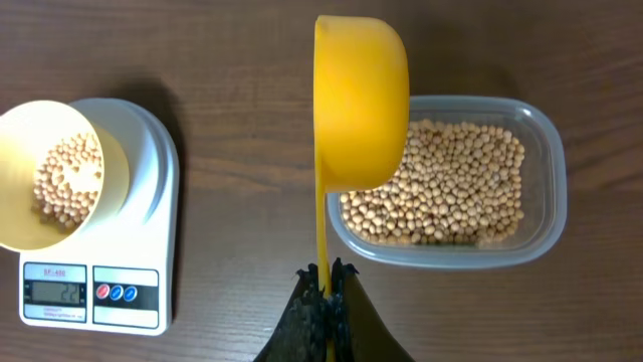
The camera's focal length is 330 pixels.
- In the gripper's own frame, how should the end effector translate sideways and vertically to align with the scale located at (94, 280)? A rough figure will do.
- Shift 8 inches to the left and 6 inches down.
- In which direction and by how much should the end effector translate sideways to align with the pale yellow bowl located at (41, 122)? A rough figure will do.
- It's 9 inches to the left.
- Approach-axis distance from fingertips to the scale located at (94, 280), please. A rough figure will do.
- About 6 inches, forward only.
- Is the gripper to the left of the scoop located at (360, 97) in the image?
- Yes
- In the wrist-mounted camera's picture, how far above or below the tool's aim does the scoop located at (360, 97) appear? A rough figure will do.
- Go 2 inches up.
